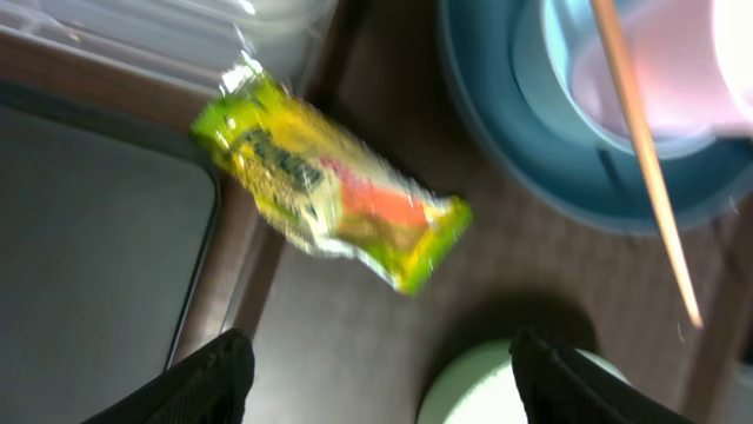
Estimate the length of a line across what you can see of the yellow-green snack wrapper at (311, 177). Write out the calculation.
True size ≈ 13.1 cm
Edge pixels: (207, 107), (438, 262)
Size in the image = √((438 - 207)² + (262 - 107)²) = 278 px
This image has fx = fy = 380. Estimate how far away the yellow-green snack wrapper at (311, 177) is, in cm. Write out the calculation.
Depth = focal length · true size / size in the image = 380 · 13.1 / 278 = 17.9 cm
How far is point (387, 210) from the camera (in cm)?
18.6
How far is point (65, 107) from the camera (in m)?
0.167
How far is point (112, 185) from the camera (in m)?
0.173
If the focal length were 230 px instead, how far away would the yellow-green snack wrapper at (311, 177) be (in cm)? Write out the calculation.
Depth = focal length · true size / size in the image = 230 · 13.1 / 278 = 10.8 cm
